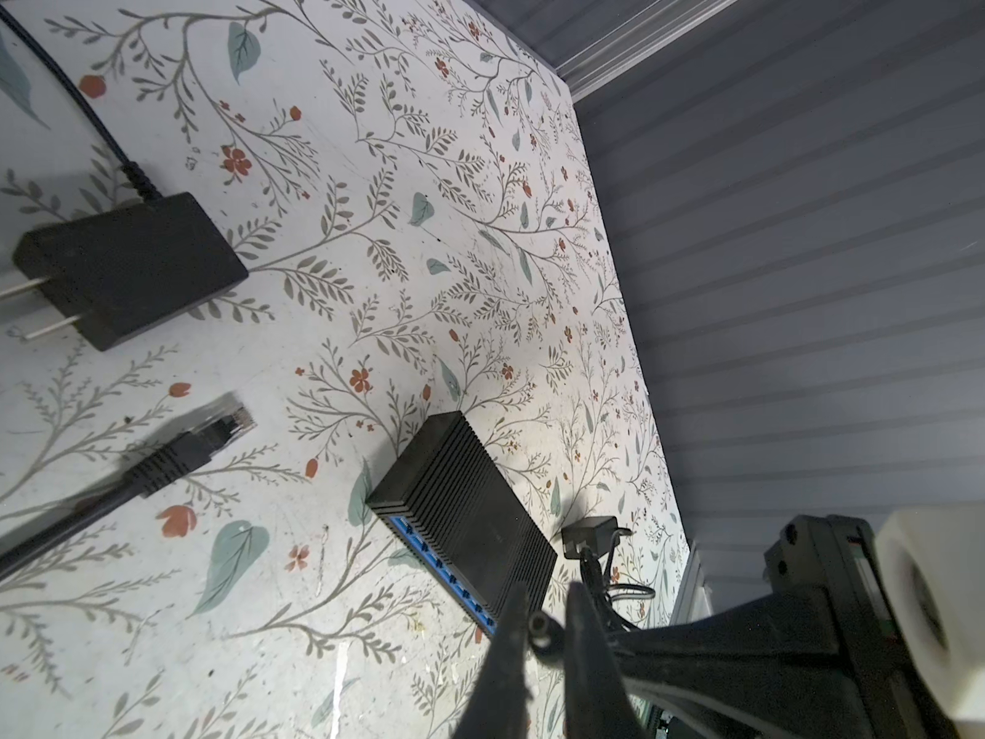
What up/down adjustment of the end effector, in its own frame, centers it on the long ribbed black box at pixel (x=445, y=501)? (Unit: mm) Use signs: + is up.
-80
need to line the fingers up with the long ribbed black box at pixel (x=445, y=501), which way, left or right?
left
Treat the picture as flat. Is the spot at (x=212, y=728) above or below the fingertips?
below
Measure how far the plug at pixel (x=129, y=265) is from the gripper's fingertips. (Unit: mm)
169
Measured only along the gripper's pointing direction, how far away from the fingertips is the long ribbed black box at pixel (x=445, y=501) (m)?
0.118
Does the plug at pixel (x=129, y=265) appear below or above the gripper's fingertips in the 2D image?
above
